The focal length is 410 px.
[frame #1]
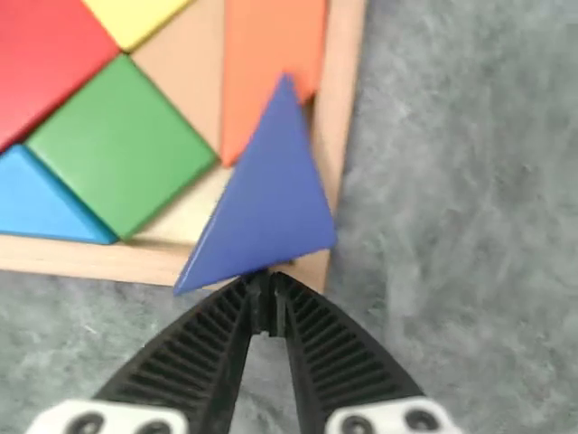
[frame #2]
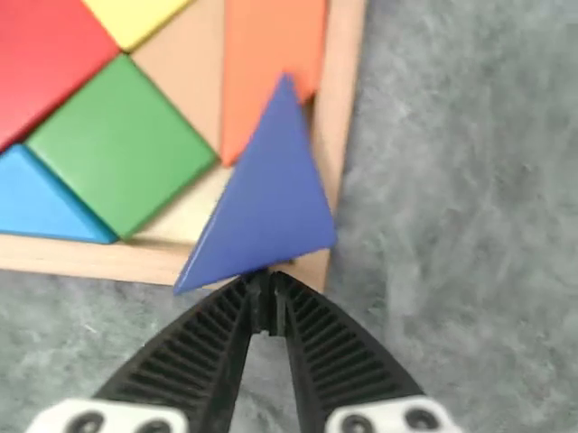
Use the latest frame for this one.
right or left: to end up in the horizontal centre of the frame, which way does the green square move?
right
